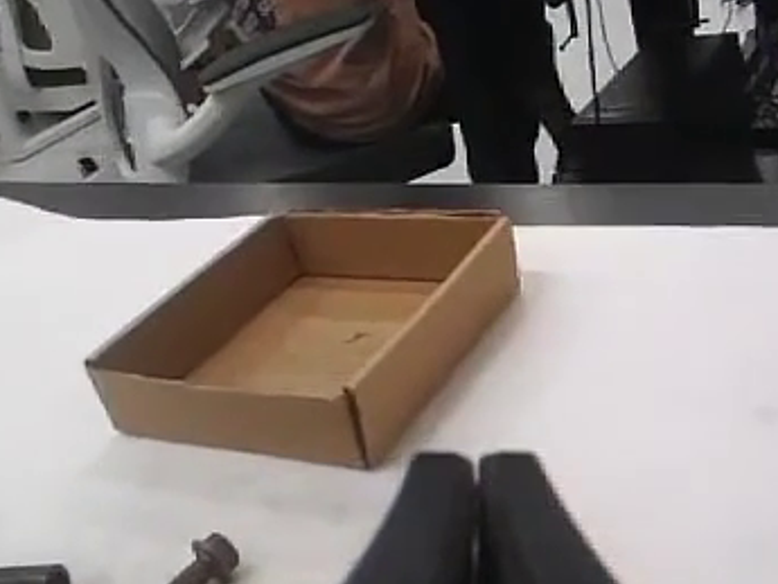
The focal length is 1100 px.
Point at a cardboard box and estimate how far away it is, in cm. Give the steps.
Location: (316, 334)
Edge pixels: (113, 339), (476, 339)
Apparent span = 476 - 113 = 363 px
True span ≈ 17.3 cm
Depth = focal length · true span / apparent span = 1100 · 17.3 / 363 = 52.4 cm
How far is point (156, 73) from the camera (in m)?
1.650
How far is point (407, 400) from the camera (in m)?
0.476
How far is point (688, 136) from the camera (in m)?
1.868
